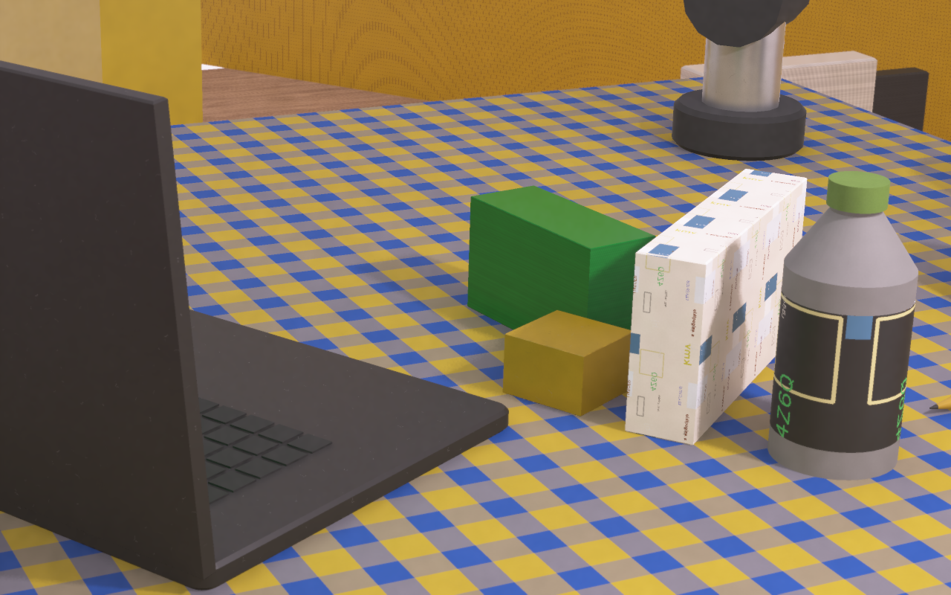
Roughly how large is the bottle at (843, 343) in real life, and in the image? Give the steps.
Real size ≈ 15.4 cm
Opposite edges: (831, 478), (860, 171)
Size in pixels = √((860 − 831)² + (478 − 171)²) = 308 px
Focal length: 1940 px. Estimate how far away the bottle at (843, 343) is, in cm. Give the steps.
Distance from the camera = focal length × real size ÷ size in pixels = 1940 × 15.4 ÷ 308 = 97.0 cm
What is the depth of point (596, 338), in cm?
105.4
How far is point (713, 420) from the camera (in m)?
1.034
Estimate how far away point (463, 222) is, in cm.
136.0
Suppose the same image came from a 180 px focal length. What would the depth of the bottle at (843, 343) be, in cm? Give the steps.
Distance from the camera = focal length × real size ÷ size in pixels = 180 × 15.4 ÷ 308 = 9.0 cm
